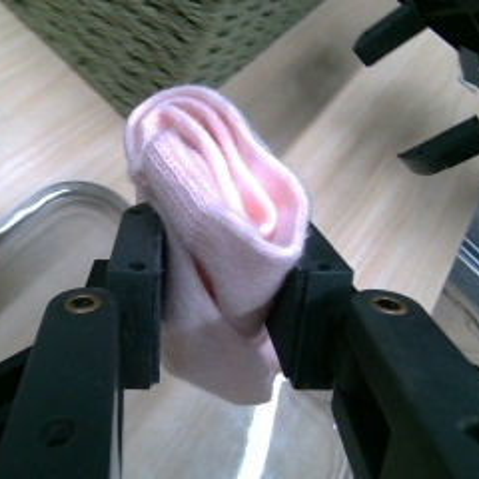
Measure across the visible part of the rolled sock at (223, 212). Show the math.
Physical size: about 7.5 cm
Edges: (201, 86), (257, 403)
Apparent size = sqrt((257 - 201)^2 + (403 - 86)^2) = 322 px
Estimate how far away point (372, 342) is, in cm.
6.4
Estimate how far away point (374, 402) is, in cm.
7.0
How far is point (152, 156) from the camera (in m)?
0.086
